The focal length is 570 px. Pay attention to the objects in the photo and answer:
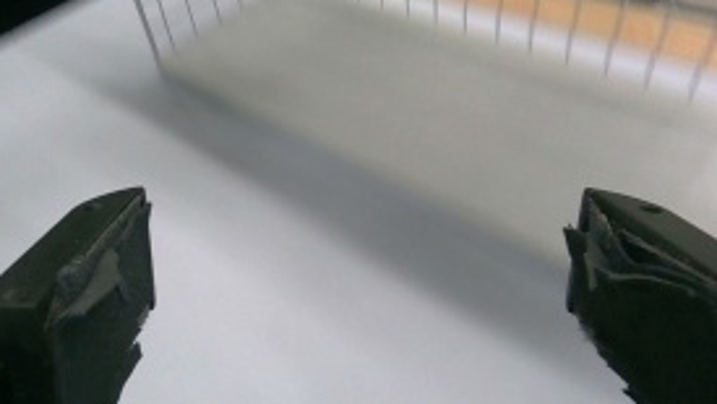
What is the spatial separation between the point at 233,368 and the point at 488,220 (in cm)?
14.8

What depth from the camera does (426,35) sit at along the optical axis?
1.363ft

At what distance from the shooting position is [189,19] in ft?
1.55

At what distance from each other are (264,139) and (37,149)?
16.0 centimetres

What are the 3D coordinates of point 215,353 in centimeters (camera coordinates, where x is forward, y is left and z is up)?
(26.7, 6.9, -7.2)

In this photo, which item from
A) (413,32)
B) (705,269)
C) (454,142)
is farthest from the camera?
(413,32)

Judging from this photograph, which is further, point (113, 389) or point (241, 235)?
point (241, 235)

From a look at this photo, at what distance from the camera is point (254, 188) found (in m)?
0.34

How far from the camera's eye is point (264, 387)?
255 mm

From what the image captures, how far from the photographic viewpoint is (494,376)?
0.834 ft

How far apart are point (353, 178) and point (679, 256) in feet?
0.87

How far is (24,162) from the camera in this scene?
365 millimetres

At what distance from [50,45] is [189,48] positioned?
5.40 inches

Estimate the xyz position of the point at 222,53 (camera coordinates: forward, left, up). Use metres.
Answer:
(0.420, 0.103, 0.113)

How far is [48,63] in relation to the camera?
0.45 meters

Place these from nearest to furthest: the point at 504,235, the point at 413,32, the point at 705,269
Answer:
the point at 705,269 < the point at 504,235 < the point at 413,32

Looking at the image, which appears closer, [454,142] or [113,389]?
[113,389]

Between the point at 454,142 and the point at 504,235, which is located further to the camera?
the point at 454,142

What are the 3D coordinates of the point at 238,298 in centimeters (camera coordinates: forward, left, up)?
(28.7, 6.2, -4.9)

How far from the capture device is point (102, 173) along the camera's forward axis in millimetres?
355

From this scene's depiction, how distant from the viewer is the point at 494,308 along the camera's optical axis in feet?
0.91

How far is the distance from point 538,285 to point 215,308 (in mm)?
160

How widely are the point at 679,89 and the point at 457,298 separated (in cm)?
19.7
